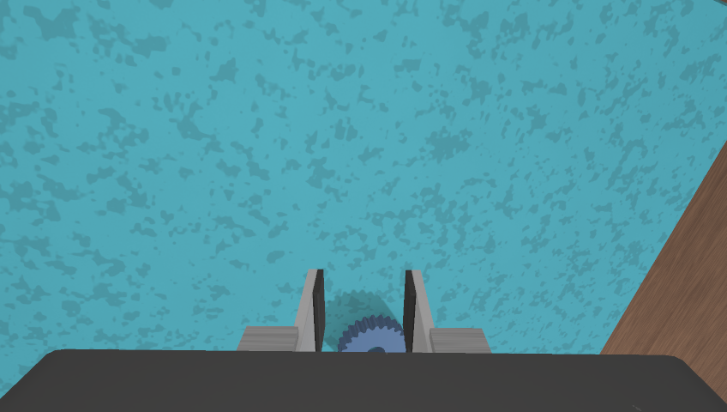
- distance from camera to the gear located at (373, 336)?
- 0.215 m.
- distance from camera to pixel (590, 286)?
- 0.253 m.
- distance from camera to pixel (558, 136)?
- 0.201 m.
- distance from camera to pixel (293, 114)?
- 0.167 m.
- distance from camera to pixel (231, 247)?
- 0.186 m.
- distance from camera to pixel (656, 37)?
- 0.191 m.
